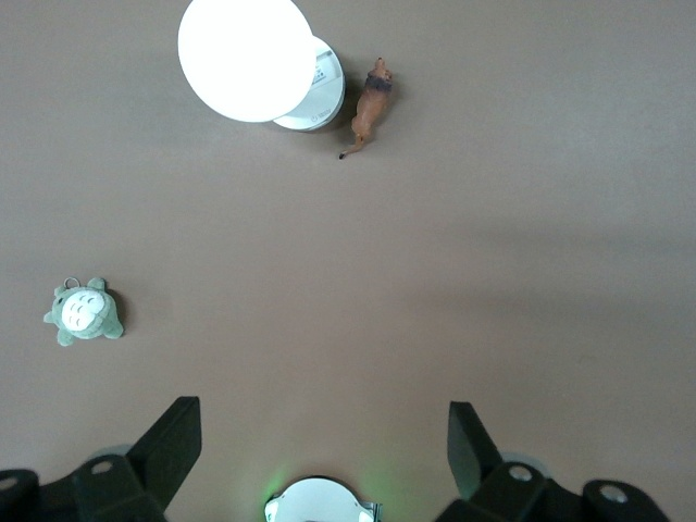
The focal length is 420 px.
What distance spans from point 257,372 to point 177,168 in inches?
13.30

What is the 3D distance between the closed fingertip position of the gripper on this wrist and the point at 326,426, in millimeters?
571

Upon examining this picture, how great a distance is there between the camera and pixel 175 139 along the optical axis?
1.973 ft

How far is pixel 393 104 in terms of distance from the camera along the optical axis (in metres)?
0.572

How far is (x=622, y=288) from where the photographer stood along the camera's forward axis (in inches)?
24.01

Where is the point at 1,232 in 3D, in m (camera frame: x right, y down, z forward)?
(-0.545, -0.052, 0.651)

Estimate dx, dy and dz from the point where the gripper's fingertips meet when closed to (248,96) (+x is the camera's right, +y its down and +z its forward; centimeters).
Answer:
(-8.0, -21.1, 20.4)

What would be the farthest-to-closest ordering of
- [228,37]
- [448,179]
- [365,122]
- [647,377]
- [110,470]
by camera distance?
[647,377]
[448,179]
[365,122]
[228,37]
[110,470]

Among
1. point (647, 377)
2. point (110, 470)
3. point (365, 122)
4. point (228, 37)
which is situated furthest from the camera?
point (647, 377)

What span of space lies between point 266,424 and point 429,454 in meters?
0.274

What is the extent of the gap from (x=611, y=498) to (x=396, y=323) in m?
0.553

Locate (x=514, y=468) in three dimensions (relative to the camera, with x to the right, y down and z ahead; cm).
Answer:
(4.2, 5.1, 10.6)

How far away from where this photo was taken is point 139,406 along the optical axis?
2.338 ft

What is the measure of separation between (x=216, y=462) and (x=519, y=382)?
0.527 m

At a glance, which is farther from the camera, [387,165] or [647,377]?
[647,377]

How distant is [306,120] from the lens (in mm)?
549

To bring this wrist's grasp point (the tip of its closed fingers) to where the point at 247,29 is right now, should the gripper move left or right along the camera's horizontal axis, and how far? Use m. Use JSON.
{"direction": "left", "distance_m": 0.079}

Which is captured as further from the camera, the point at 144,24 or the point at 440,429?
the point at 440,429

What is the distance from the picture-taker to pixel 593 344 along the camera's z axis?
0.633 metres

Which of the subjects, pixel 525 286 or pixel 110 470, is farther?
pixel 525 286

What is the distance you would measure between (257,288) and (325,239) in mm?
132

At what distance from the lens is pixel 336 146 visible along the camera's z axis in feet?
1.934

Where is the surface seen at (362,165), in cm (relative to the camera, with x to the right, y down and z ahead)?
(1.6, -14.0, 59.3)

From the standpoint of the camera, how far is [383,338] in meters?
0.652

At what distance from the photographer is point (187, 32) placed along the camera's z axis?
347 mm

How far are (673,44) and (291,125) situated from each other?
0.497m

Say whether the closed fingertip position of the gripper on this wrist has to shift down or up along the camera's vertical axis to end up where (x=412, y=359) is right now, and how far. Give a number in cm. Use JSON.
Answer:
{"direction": "down", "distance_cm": 8.4}
